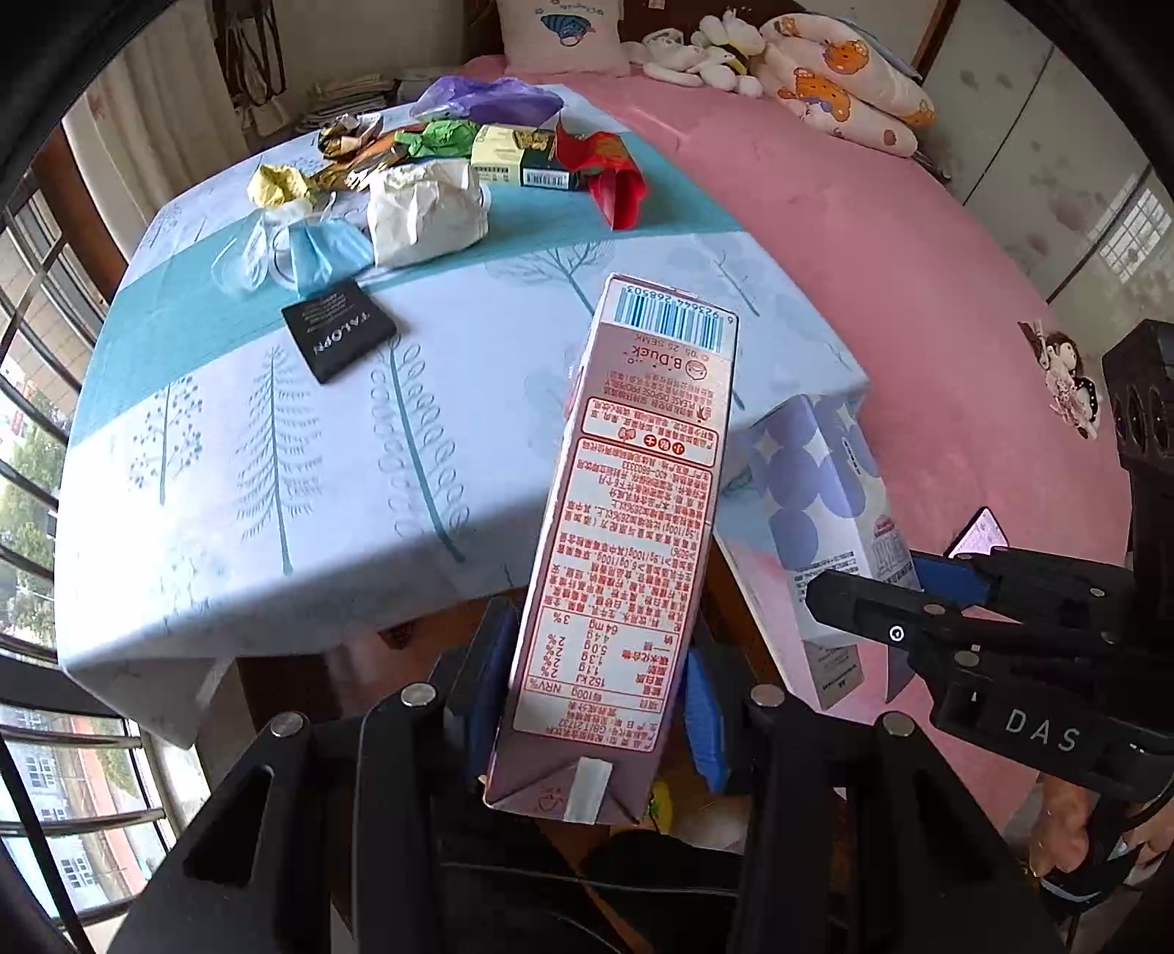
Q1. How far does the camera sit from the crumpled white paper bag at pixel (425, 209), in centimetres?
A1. 24.3 centimetres

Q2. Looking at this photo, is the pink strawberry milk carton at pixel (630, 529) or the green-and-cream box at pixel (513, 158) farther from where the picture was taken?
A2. the green-and-cream box

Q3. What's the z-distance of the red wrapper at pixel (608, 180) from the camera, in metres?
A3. 0.302 metres

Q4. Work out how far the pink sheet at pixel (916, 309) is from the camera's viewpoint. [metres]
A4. 0.576 metres

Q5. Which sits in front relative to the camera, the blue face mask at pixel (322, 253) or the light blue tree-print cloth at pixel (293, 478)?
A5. the light blue tree-print cloth

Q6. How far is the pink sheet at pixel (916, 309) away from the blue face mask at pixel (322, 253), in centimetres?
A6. 84.4 centimetres

